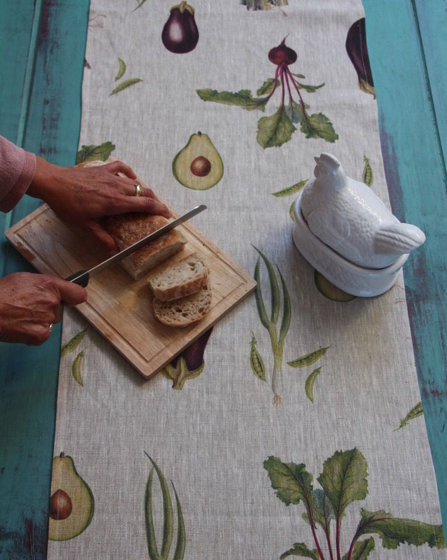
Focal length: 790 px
1. Depth of the white ceramic chicken tureen from the viewer? Measure in cm.
Roughly 90.1 centimeters
2. Q: distance between the bread loaf at (137, 231) and the white ceramic chicken tureen at (350, 232)? Measure in cm.
Roughly 25.1 centimeters
